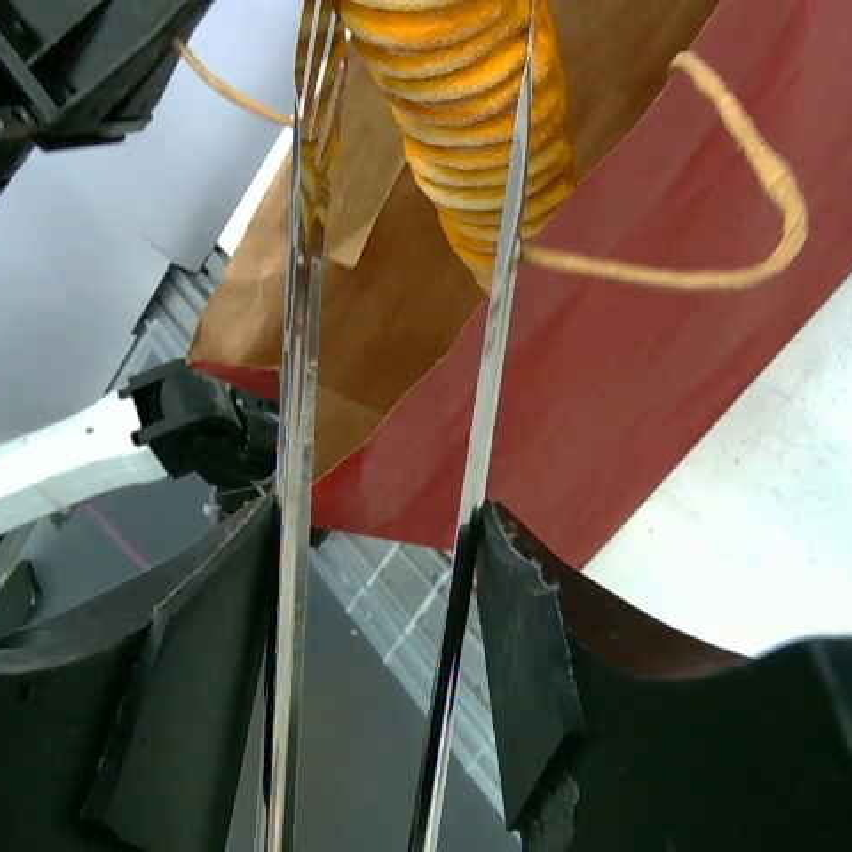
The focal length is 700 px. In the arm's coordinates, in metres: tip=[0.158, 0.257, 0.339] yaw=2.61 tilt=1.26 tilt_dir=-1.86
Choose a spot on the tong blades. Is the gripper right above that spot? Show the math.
Tong blades: at (297, 355)
Where the gripper would land: (734, 597)
Offset right in the image ≈ -0.012 m
Offset up in the image ≈ 0.034 m
Image right, in the arm's axes = (cos(yaw), sin(yaw)) = (cos(2.61), sin(2.61)) = (-0.862, 0.507)
Image up, in the arm's axes = (-sin(yaw), cos(yaw)) = (-0.507, -0.862)
Move = offset right * image right + offset up * image up = -0.012 * (-0.862, 0.507) + 0.034 * (-0.507, -0.862) = (-0.007, -0.035) m
Target = tip + move = (0.158, 0.257) + (-0.007, -0.035) = (0.151, 0.222) m
Distance to move = sqrt((-0.007)^2 + (-0.035)^2) = 0.036 m
Lined up (within 0.02 m)? 0.036 >= 0.02, so no
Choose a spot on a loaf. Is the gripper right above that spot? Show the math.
Loaf: at (462, 107)
Where the gripper would land: (734, 597)
Offset right in the image ≈ 0.022 m (measured parallel to the ground, though from here the point appears left of the landing spot)
Offset up in the image ≈ 0.094 m
Image right, in the arm's axes = (cos(yaw), sin(yaw)) = (cos(2.61), sin(2.61)) = (-0.862, 0.507)
Image up, in the arm's axes = (-sin(yaw), cos(yaw)) = (-0.507, -0.862)
Move = offset right * image right + offset up * image up = 0.022 * (-0.862, 0.507) + 0.094 * (-0.507, -0.862) = (-0.067, -0.070) m
Target = tip + move = (0.158, 0.257) + (-0.067, -0.070) = (0.091, 0.187) m
Distance to move = sqrt((-0.067)^2 + (-0.070)^2) = 0.097 m
Lined up (within 0.02 m)? 0.097 >= 0.02, so no
